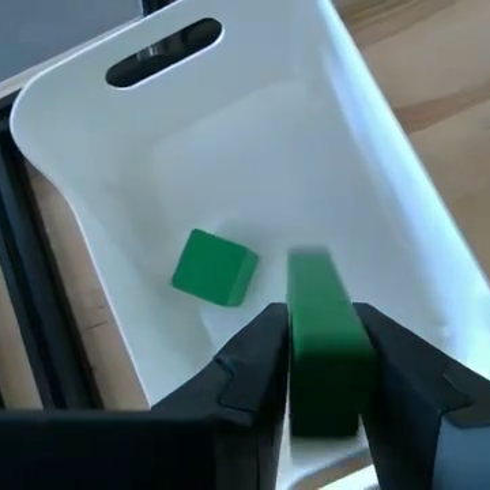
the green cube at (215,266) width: 3.8 cm
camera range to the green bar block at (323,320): 8.8 cm
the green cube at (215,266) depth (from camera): 21.5 cm
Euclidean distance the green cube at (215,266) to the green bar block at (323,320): 13.3 cm
